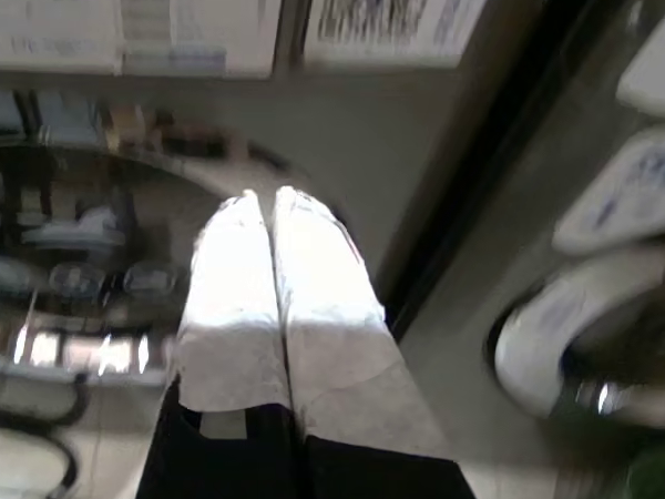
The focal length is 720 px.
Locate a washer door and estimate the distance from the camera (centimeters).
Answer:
(28,253), 66.3 centimeters

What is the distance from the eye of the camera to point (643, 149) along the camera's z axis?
54.0 centimetres

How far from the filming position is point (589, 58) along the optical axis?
1.628 ft

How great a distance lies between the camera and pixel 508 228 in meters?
0.65

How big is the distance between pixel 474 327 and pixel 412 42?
0.41 m

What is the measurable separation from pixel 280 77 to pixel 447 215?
0.27 meters

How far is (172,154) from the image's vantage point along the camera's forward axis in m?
0.54

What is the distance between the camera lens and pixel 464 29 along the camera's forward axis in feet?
1.49

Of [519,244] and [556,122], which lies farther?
[519,244]

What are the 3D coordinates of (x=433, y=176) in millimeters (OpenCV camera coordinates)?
(79, -59, 604)

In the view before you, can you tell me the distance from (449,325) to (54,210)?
43.8 cm

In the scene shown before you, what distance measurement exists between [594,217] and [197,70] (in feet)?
1.13

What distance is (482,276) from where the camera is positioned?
0.72 metres

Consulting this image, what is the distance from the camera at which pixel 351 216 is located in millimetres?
632

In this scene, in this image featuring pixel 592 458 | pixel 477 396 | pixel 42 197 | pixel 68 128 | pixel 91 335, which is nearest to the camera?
pixel 68 128

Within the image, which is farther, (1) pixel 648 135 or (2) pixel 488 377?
(2) pixel 488 377

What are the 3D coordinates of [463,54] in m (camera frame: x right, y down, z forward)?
(0.081, -0.124, 0.474)

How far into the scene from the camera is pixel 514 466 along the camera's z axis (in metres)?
1.22
